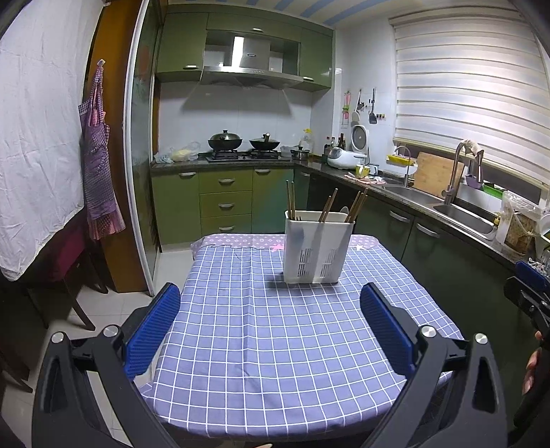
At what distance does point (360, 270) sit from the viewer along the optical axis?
21.96 inches

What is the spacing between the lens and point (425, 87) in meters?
1.147

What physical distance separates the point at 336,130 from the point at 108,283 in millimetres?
2541

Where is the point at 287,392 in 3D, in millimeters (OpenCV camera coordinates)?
(20, 243, 247)

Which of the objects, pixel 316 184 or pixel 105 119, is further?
pixel 316 184

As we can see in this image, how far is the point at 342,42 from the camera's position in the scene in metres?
1.713

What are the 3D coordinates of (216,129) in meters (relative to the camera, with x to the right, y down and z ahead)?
(-0.606, -0.981, 2.082)

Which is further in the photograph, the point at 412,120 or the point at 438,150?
the point at 412,120

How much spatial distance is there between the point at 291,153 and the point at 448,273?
1.883 m

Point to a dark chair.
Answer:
(62, 275)

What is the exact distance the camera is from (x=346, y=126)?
1.999 metres

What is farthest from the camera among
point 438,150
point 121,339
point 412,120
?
point 412,120

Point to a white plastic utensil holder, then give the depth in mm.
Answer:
[318, 248], 459 mm

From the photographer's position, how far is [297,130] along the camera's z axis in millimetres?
2420

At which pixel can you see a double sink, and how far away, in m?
(449, 209), 0.945 m

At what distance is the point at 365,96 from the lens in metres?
1.688

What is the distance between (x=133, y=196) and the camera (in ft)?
3.471

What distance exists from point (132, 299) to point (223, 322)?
1.316 meters

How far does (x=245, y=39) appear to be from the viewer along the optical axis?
5.074ft

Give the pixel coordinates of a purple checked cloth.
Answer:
[271, 330]

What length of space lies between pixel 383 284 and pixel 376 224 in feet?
2.422
